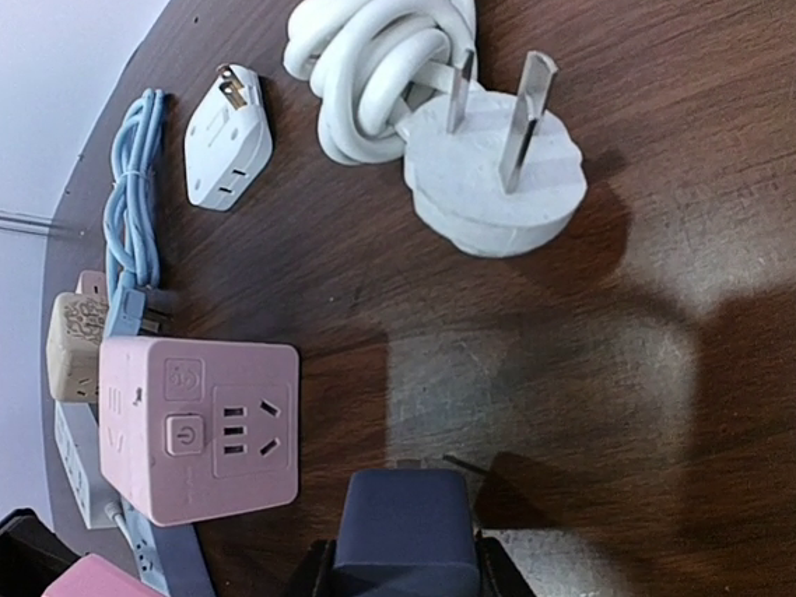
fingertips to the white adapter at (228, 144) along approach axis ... 14.4 cm
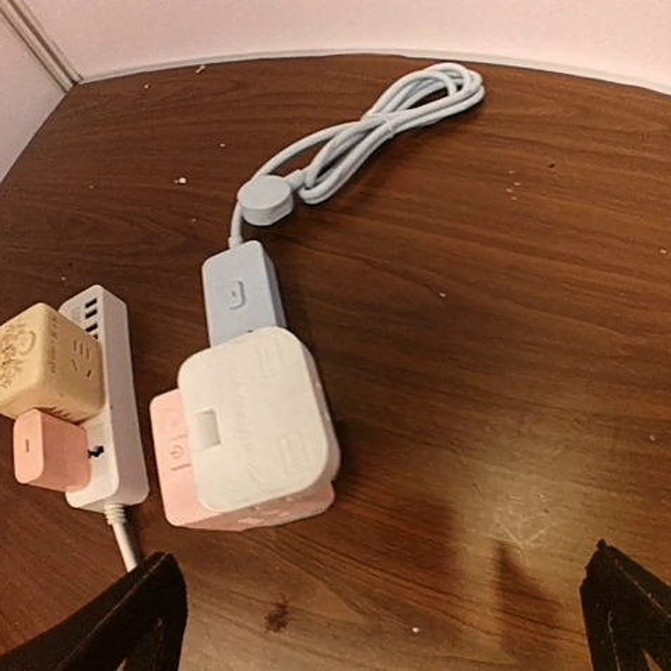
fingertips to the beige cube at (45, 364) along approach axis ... 13.0 cm
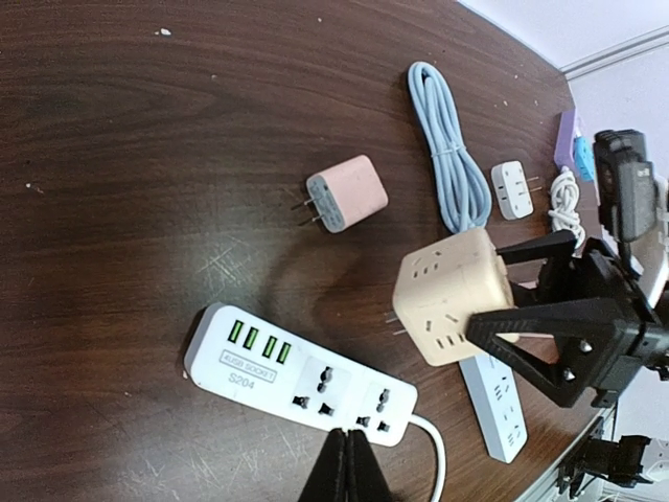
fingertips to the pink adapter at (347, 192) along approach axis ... 16.7 cm
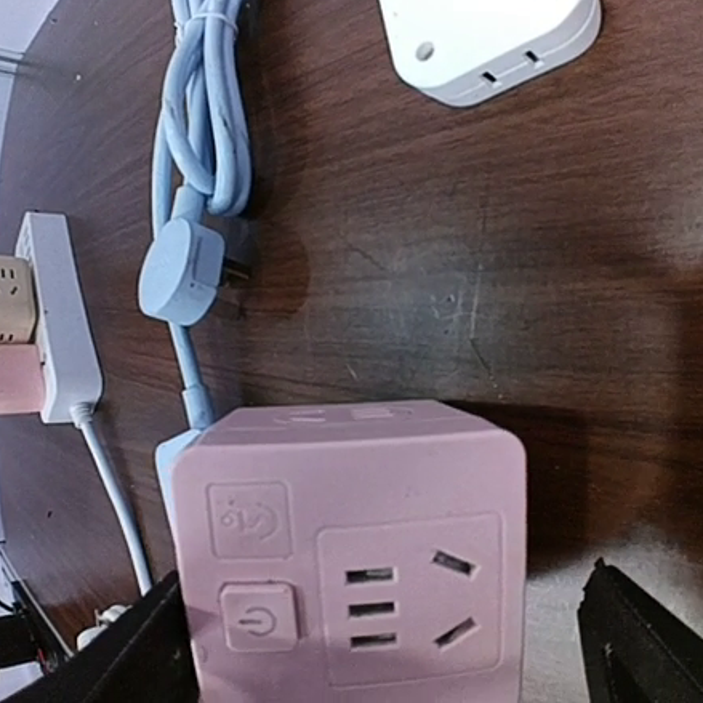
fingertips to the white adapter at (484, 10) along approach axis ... 7.6 cm
